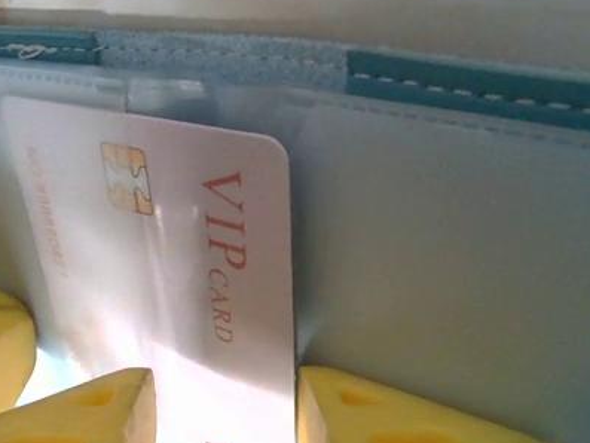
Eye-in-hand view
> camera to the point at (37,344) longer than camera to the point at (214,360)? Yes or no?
yes
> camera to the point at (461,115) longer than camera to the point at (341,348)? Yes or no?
no
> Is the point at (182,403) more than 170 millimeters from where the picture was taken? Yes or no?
no
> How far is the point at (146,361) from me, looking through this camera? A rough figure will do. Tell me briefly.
Depth: 107 millimeters.
